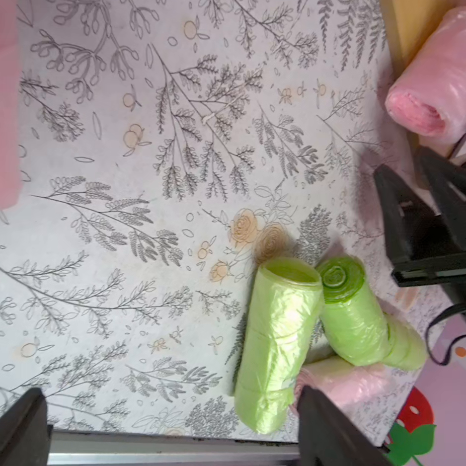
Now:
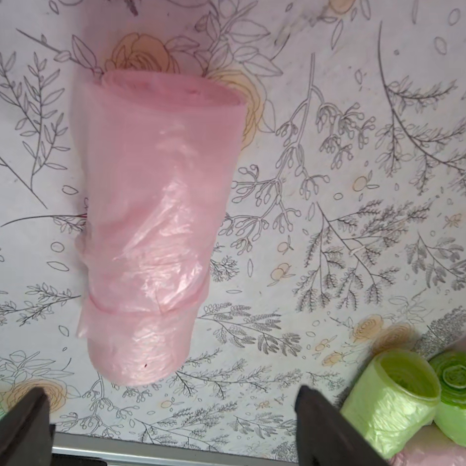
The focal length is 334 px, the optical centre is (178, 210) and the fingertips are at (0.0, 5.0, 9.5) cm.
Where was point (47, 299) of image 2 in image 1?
out of view
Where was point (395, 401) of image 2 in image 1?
[284, 296]
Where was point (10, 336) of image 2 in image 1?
out of view
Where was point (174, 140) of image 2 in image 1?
out of view
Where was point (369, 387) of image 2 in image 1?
[261, 296]
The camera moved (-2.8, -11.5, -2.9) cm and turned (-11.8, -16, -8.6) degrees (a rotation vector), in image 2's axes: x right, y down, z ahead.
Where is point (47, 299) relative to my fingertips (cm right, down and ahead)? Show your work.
Same point in image 1: out of view, so can't triangulate
Depth ≈ 17.7 cm
Right of the camera ≈ -6.9 cm
Down from the camera ≈ 4.4 cm
From the fingertips = (right, down, depth) − fingertips = (-6.9, 4.4, 17.7) − (0.0, 5.0, 9.5) = (-6.9, -0.6, 8.2) cm
Is that point where the fingertips would close? no
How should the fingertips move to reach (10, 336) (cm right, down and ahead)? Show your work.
Same point in image 1: out of view, so can't triangulate
Depth ≈ 18.4 cm
Right of the camera ≈ -9.2 cm
Down from the camera ≈ 6.4 cm
From the fingertips = (right, down, depth) − fingertips = (-9.2, 6.4, 18.4) − (0.0, 5.0, 9.5) = (-9.2, 1.4, 8.9) cm
Is that point where the fingertips would close? no
